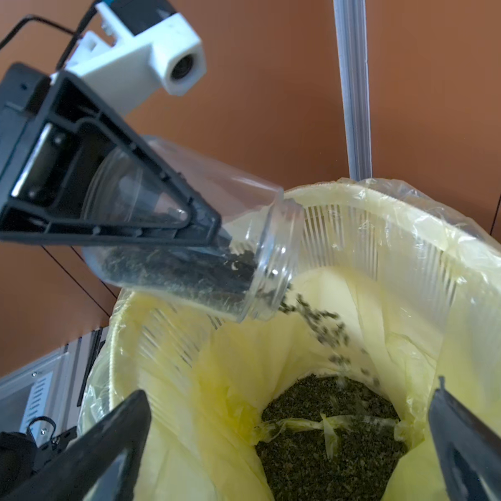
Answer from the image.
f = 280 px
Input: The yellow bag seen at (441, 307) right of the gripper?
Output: Yes.
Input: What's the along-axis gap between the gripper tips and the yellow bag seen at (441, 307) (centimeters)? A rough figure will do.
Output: 12
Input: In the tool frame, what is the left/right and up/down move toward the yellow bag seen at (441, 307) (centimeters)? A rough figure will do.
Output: 12 right, then 6 down
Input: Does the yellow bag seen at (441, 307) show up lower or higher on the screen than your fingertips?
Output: Higher.
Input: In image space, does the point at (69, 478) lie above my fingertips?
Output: No.
